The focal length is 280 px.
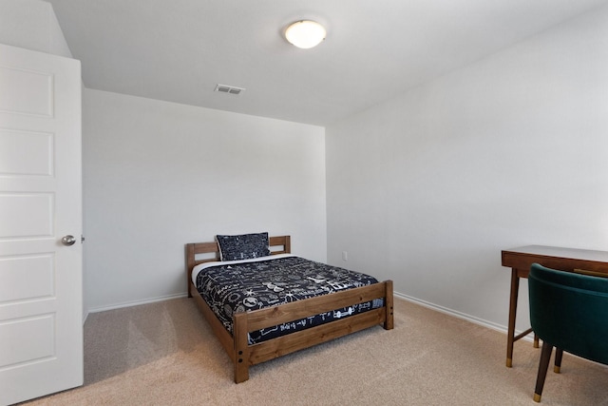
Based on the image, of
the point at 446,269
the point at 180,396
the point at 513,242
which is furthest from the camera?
the point at 446,269

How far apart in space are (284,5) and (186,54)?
110 centimetres

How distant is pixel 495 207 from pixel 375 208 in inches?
58.1

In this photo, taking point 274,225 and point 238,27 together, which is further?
point 274,225

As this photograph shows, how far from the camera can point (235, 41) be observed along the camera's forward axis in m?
2.33

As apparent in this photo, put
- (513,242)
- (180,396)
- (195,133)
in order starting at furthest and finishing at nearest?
(195,133) > (513,242) > (180,396)

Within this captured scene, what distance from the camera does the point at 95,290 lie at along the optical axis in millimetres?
3145

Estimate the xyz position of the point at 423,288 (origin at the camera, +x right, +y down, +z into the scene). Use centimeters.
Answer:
(138, 99, 321)

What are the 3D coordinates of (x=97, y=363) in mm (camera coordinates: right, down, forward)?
(-1548, 1203, 2076)

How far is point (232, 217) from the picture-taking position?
3.97 m

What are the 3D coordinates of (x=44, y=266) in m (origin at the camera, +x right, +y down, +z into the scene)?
(-1.60, 0.39, 1.71)

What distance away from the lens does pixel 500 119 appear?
251cm

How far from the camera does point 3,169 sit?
163 cm

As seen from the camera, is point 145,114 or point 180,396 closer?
point 180,396

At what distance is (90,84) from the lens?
10.0ft

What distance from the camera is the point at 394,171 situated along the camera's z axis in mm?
3539

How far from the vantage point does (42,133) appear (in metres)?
1.73

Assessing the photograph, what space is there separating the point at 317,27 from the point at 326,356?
2.50 meters

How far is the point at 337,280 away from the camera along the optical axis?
2619 millimetres

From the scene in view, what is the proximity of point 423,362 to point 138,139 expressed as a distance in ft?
12.4

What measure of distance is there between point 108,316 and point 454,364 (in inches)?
132

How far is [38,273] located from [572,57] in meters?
4.00

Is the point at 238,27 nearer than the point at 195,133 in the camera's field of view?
Yes
